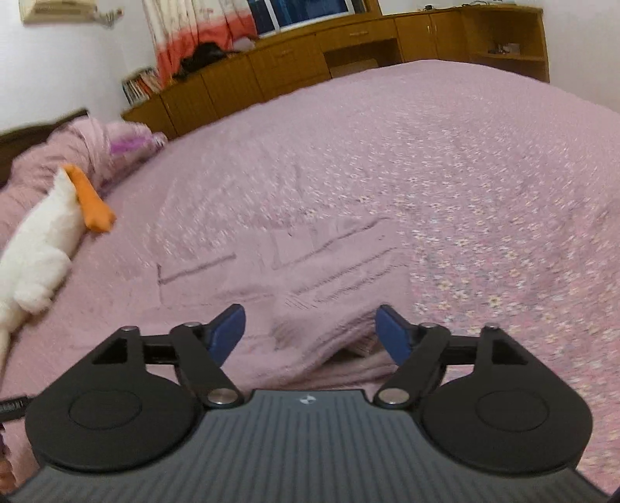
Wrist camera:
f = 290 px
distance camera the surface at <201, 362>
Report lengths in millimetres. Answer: Approximately 68 mm
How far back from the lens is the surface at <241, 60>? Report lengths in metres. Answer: Approximately 1.918 m
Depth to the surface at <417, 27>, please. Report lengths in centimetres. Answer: Approximately 177.3 cm
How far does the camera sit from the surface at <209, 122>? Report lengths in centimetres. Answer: Approximately 215.6 cm
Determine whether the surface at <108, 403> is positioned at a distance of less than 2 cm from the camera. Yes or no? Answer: No
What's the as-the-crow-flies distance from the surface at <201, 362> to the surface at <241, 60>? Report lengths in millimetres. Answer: Approximately 2419 mm
